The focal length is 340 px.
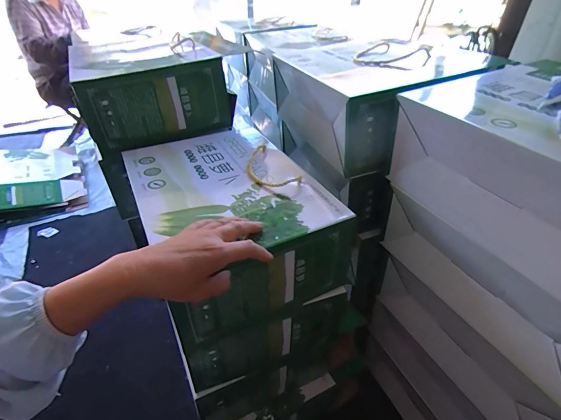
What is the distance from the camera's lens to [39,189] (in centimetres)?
142.6

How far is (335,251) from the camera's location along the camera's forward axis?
1.562 feet

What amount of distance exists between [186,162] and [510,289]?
1.686ft

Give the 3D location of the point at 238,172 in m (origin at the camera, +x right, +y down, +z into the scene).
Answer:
(-0.069, -0.062, 0.555)

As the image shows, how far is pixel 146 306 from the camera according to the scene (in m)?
0.922

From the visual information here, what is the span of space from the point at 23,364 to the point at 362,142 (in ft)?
1.635

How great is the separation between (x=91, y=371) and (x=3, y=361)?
675 mm

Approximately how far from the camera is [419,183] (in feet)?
1.660

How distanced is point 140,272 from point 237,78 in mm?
1242

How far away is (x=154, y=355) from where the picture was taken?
0.880 m

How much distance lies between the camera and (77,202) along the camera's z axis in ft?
4.820

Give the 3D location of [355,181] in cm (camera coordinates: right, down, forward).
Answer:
(13.1, -5.0, 58.6)

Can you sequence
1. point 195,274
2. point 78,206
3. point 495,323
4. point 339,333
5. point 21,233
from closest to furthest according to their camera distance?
point 195,274 < point 495,323 < point 339,333 < point 21,233 < point 78,206

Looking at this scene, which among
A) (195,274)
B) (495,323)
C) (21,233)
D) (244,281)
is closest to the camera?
(195,274)

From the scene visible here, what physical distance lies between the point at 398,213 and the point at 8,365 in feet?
1.745

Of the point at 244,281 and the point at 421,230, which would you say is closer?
the point at 244,281

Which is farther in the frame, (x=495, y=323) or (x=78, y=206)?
(x=78, y=206)

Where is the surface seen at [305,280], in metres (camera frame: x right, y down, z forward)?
(0.036, 0.102, 0.481)

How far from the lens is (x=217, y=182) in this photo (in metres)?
0.531

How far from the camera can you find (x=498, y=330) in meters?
0.479

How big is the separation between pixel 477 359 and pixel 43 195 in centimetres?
162.5

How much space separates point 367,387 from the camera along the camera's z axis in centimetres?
77.4

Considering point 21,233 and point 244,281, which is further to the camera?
point 21,233
